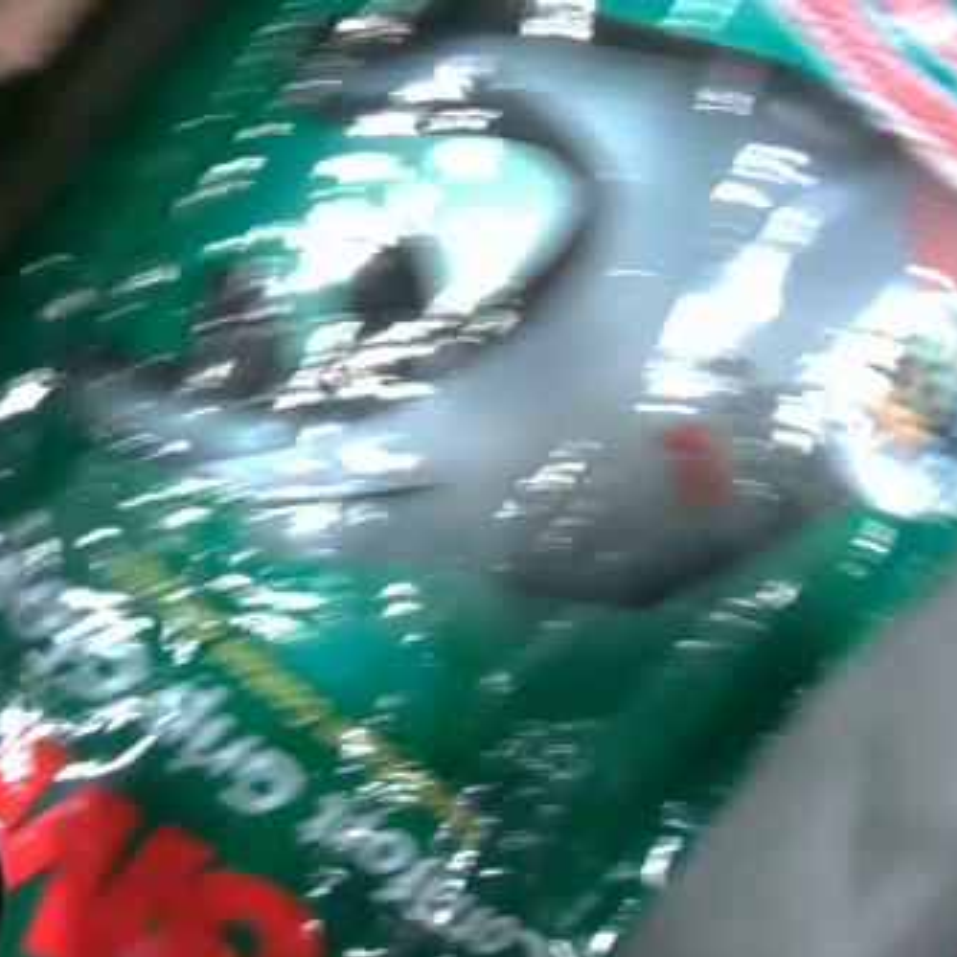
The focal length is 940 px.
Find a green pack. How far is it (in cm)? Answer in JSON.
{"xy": [547, 334], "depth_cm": 12.3}
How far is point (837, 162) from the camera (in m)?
0.12
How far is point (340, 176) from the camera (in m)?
0.12
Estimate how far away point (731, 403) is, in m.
0.13
